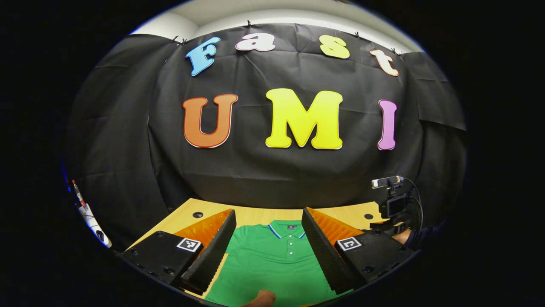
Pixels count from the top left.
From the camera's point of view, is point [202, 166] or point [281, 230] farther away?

Comparing point [281, 230] with point [202, 166], the object at greater depth is point [202, 166].

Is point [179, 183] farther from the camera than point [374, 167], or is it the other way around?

As for point [179, 183] and point [374, 167], the farther away is point [179, 183].

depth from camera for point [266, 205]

Point [266, 205] sits 24.6 inches from the camera.

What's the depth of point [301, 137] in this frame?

Relative to the camera, point [301, 137] sits at a depth of 22.2 inches.

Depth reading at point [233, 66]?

Point [233, 66] has a depth from the camera of 21.4 inches.

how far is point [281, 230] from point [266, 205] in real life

The straight-line distance between point [266, 205] and point [281, 230] is 7.2 inches.

